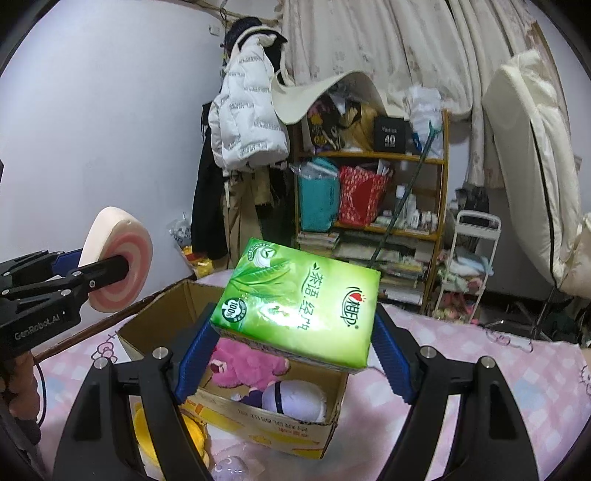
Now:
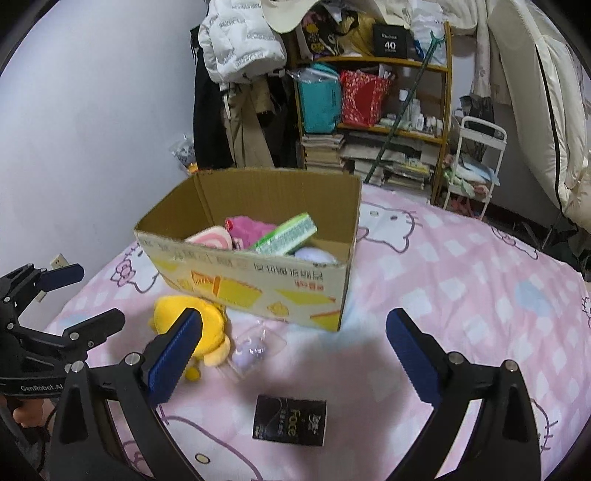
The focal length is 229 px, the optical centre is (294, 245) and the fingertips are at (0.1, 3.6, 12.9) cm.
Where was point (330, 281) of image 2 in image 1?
[315, 432]
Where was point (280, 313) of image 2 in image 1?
[262, 442]
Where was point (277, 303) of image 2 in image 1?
[259, 436]
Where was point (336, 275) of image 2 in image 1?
[321, 430]
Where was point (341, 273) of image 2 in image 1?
[327, 428]
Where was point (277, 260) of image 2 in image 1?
[262, 413]
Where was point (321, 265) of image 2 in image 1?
[306, 423]
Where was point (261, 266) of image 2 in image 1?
[246, 413]
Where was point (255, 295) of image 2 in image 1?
[237, 426]
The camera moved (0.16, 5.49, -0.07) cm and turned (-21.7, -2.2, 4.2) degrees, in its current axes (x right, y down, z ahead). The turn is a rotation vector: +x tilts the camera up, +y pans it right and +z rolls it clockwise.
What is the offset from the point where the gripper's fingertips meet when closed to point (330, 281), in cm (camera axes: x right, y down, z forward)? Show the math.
Same point in image 1: (315, 432)
Lens distortion: too large to triangulate
Estimated depth ≈ 17.0 cm
Right of the camera = (x - centre x) · depth / focal length = (330 - 294) · 17.0 / 229 = 2.7 cm
Down from the camera = (y - centre y) · depth / focal length = (281 - 245) · 17.0 / 229 = 2.7 cm
Offset = (right, down, depth) - fingertips = (2.7, 2.7, 17.0) - (0.1, 3.6, 12.9) = (2.6, -0.9, 4.1) cm
Between the fingers? no
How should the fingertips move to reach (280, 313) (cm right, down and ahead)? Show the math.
Same point in image 1: (262, 442)
Lens distortion: too large to triangulate
Estimated depth ≈ 23.1 cm
Right of the camera ≈ -1.4 cm
Down from the camera ≈ 7.1 cm
Offset = (right, down, depth) - fingertips = (-1.4, 7.1, 23.1) - (0.1, 3.6, 12.9) = (-1.5, 3.5, 10.2) cm
Between the fingers? no
